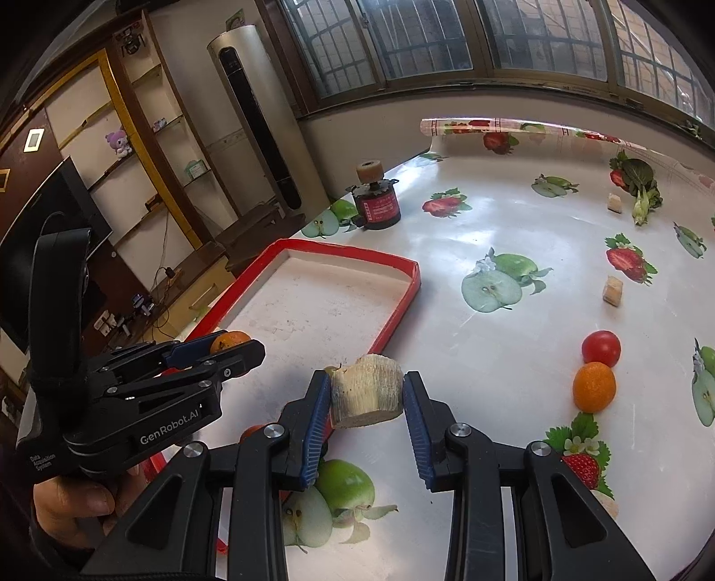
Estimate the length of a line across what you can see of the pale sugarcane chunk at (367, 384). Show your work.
True size ≈ 3.3 cm
Edges: (367, 354), (367, 425)
Size in the image = 425 − 354 = 71 px
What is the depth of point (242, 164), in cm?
176.6
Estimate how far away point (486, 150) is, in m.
0.448
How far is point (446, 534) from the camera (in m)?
0.122
